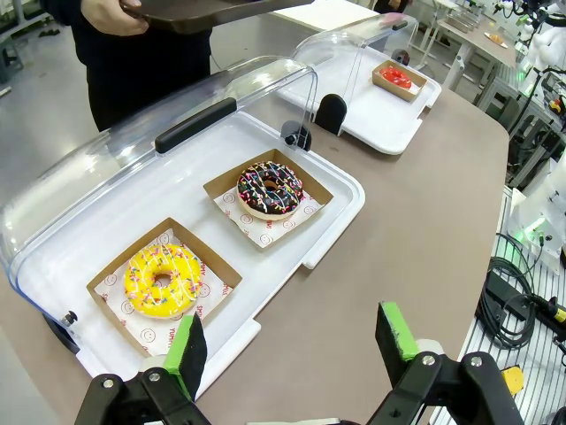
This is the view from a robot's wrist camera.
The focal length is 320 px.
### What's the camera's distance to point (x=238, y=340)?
334 mm

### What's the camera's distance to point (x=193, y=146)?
519 mm

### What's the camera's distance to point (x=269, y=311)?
384 mm

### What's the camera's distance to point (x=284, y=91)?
457 mm

